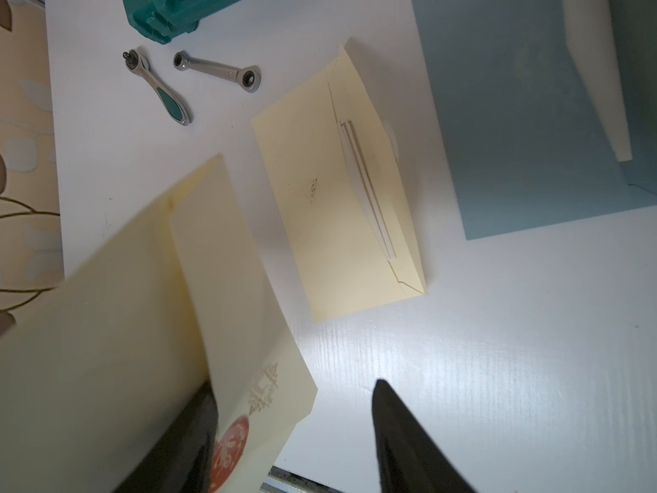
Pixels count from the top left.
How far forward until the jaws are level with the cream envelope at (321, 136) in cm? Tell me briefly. About 22.8 cm along the axis.
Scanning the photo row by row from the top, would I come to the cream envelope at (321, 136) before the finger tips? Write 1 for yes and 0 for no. 1.
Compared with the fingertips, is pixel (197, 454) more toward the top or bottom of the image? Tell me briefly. Pixel (197, 454) is nearer the bottom of the image than the fingertips.
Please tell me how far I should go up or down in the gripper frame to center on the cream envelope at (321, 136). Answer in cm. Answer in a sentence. The gripper's vertical error to the cream envelope at (321, 136), expressed in its own frame, is 5.3 cm up.
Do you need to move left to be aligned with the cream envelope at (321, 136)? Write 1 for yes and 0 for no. 0
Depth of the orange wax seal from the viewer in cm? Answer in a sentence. Its depth is about 10.7 cm.
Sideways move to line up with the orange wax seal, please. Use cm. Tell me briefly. For the orange wax seal: 2.5 cm to the left.
